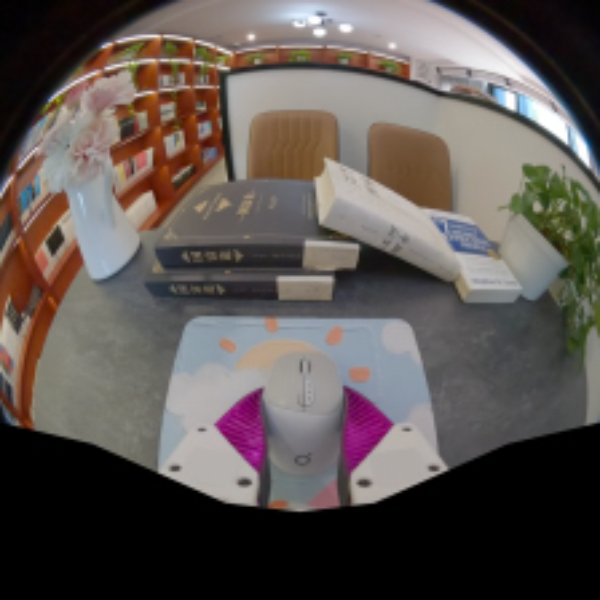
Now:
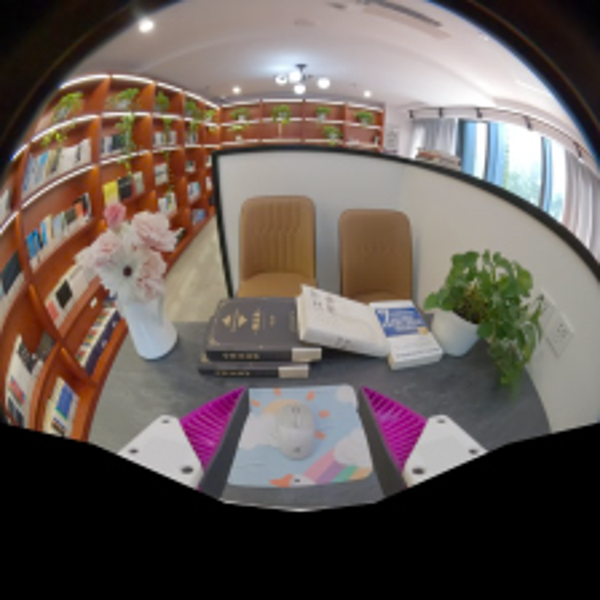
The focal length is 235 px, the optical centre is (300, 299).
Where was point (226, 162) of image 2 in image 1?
[235, 81]
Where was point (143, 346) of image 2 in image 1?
[93, 262]
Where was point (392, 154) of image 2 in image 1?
[425, 84]
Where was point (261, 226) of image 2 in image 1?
[273, 140]
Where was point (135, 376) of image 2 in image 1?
[79, 305]
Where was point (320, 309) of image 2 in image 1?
[355, 185]
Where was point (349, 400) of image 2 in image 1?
[406, 348]
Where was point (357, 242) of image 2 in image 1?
[390, 159]
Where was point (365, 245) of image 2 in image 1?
[399, 163]
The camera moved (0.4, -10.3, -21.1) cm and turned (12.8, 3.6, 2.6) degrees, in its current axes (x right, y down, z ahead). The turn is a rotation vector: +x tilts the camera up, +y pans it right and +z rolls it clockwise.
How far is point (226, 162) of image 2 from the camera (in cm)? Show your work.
Match in image 1: (235, 81)
Lens distortion: too large to triangulate
Depth ≈ 113.3 cm
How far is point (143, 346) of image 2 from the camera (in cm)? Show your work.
Match in image 1: (93, 262)
Lens distortion: too large to triangulate
Depth ≈ 46.3 cm
